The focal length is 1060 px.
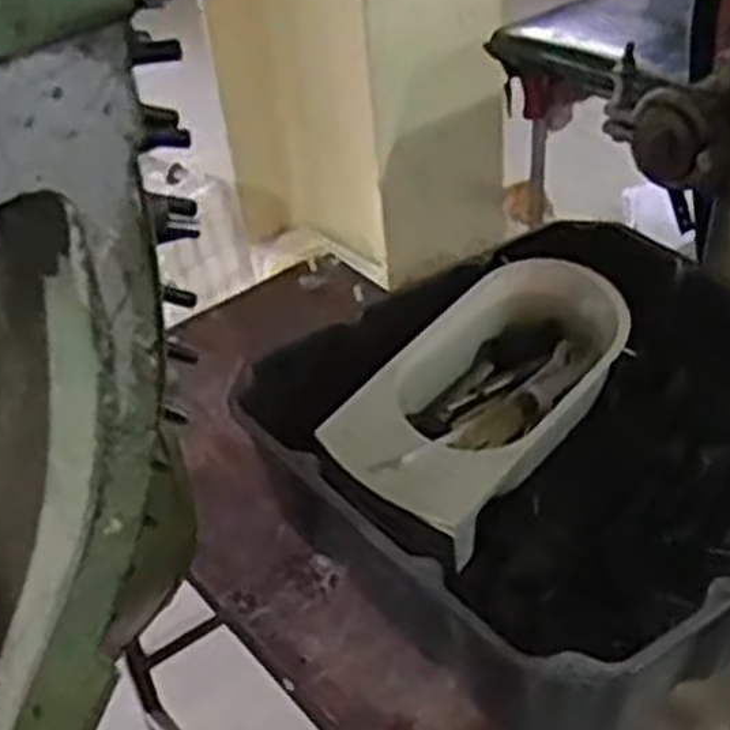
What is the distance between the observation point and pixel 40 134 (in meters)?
0.193

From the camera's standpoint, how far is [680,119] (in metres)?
0.974

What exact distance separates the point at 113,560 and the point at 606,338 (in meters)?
0.762

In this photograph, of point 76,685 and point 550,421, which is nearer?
point 76,685

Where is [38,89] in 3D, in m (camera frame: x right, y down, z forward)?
(-0.054, -0.045, 0.190)

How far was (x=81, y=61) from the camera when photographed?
19.4 cm

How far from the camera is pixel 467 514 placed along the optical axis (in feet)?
2.637

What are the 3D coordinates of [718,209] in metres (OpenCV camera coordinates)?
(0.334, -0.146, 1.003)

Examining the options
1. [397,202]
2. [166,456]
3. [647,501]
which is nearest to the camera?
[166,456]

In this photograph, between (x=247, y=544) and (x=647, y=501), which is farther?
(x=247, y=544)

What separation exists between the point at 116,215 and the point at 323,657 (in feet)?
2.215

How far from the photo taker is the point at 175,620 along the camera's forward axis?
4.663 feet

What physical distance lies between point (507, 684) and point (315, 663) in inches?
8.12

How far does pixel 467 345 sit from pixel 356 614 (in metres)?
0.277

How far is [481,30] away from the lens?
70.43 inches

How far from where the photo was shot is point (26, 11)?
7.25 inches

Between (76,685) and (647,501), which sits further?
(647,501)

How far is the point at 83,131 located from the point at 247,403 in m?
0.674

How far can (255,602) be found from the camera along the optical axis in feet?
2.891

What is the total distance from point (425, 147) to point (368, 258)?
1.127 feet

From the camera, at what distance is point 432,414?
0.900 meters

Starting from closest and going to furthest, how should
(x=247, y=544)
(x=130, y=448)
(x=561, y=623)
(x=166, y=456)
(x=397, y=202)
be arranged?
(x=130, y=448)
(x=166, y=456)
(x=561, y=623)
(x=247, y=544)
(x=397, y=202)

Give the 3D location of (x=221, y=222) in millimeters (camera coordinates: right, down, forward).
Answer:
(-272, -268, 2130)
